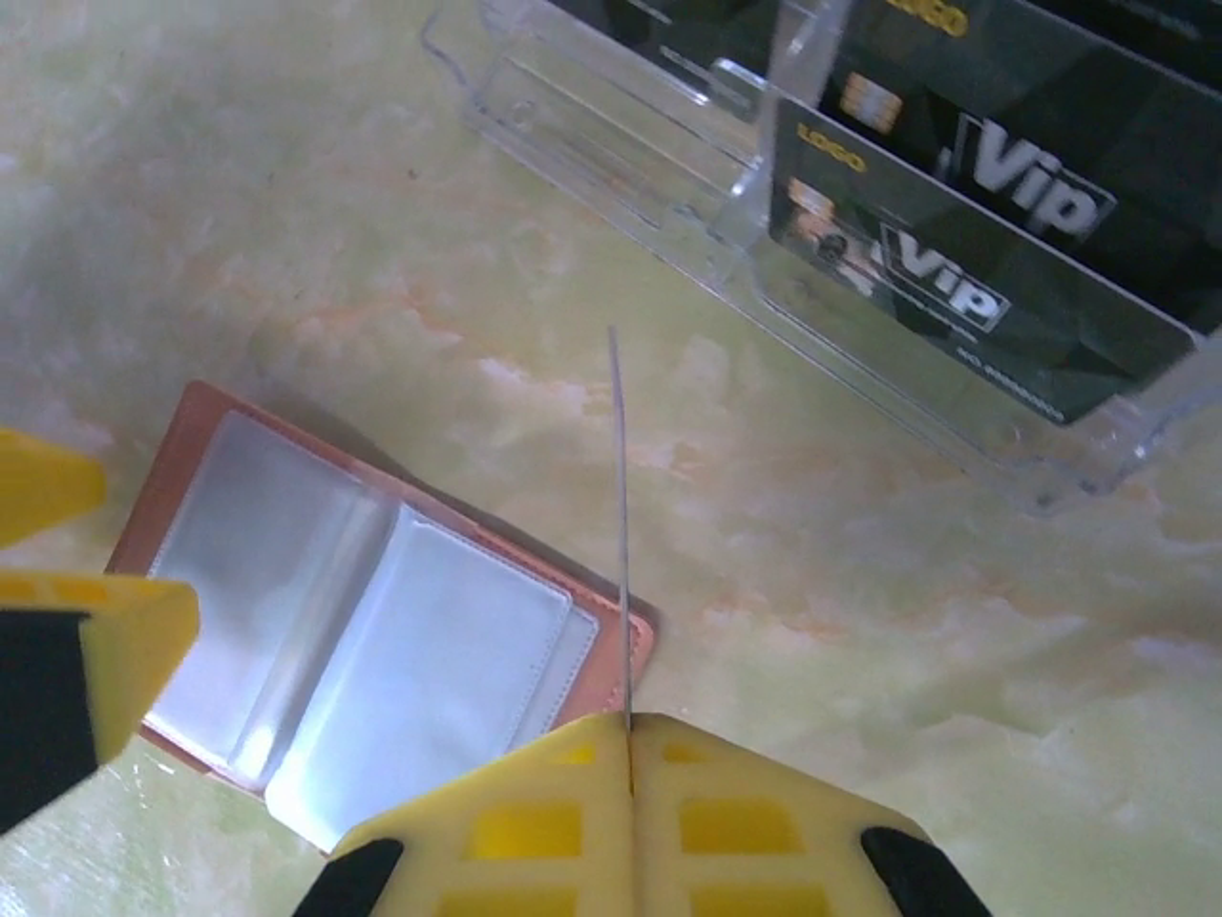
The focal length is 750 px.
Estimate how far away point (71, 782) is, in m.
0.15
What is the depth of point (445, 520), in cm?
21.0
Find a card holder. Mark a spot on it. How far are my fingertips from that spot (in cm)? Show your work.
Where the fingertips would meet: at (630, 751), depth ≈ 9.3 cm
Card holder: at (388, 644), depth ≈ 20.7 cm
Forward = object depth - fingertip depth = 20.7 - 9.3 = 11.4 cm
Right of the fingertips ≈ -6.5 cm
Down from the fingertips ≈ 1.5 cm
Straight-line distance = √(forward² + right² + down²) = √(11.4² + (-6.5)² + 1.5²) = 13.2 cm
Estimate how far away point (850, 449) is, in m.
0.19
